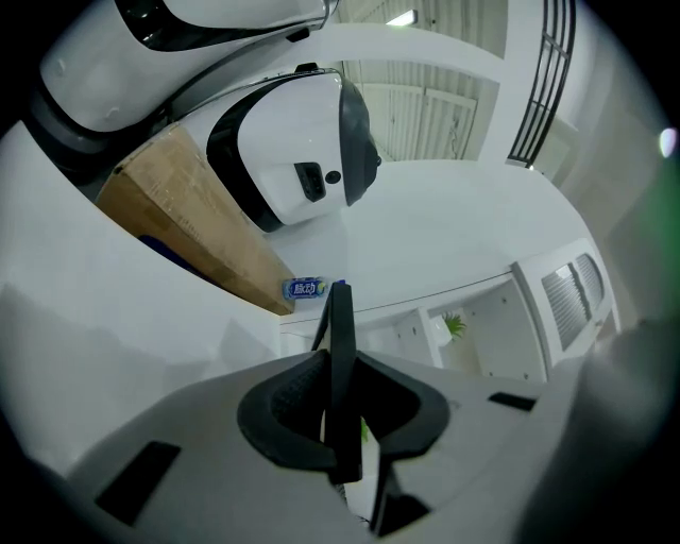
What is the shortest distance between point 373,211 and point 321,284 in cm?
56.4

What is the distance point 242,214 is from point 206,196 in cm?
11.5

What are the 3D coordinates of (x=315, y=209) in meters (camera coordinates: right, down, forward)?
(-0.099, -0.259, 0.634)

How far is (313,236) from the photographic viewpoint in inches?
31.97

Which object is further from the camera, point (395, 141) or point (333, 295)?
point (395, 141)

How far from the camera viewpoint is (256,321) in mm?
207

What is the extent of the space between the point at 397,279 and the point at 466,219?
600 mm

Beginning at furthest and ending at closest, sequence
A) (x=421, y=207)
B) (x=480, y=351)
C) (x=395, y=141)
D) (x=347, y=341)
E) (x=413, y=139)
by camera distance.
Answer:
(x=395, y=141), (x=413, y=139), (x=421, y=207), (x=480, y=351), (x=347, y=341)

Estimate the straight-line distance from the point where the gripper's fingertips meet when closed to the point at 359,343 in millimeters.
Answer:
375

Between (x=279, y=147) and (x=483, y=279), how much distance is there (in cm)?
58.6

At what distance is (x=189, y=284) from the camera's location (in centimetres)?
11.3

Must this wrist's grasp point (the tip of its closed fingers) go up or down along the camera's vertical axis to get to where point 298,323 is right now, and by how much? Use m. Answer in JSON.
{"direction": "down", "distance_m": 0.037}

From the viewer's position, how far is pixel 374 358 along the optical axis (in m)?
0.095

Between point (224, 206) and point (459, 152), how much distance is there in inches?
89.80

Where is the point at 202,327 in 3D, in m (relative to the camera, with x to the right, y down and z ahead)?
(-0.125, 0.051, 0.117)

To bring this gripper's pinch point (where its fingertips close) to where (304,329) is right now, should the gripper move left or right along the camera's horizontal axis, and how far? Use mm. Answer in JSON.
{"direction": "left", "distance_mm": 69}

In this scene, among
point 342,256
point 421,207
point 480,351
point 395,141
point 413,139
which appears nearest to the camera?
point 480,351

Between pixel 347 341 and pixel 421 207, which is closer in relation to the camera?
pixel 347 341

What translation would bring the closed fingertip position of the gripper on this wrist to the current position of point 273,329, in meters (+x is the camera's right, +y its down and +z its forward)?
(-0.116, 0.042, 0.136)

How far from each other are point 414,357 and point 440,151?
277.0cm

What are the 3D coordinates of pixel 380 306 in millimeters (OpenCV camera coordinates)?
(71, 58, 263)

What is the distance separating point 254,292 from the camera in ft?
1.241

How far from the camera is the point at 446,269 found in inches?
25.11

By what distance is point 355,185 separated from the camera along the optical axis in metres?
0.551

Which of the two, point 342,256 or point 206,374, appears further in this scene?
point 342,256

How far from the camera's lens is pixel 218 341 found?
0.131 metres

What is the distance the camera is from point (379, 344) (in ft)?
1.429
